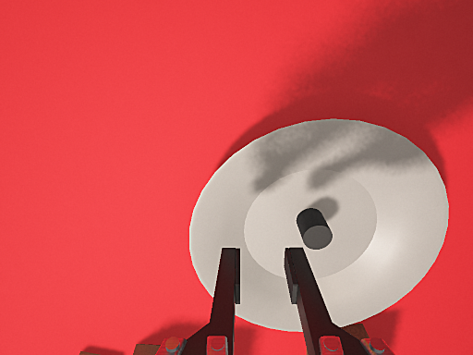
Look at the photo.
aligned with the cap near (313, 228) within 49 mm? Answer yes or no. Yes
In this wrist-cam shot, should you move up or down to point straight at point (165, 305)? down
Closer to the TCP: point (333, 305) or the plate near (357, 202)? plate near (357, 202)
